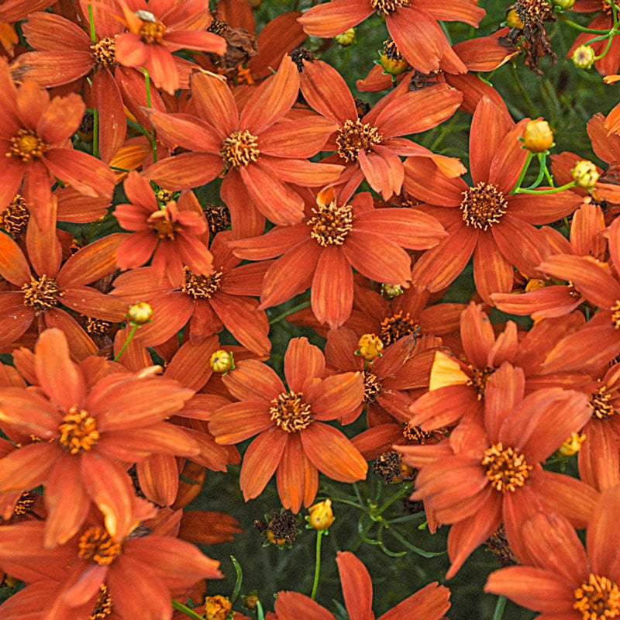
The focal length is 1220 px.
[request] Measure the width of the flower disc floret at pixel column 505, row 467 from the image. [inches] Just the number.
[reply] 0.4
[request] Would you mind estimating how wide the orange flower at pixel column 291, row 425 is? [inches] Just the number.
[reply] 1.5
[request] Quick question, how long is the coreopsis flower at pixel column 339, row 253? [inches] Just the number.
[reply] 1.8
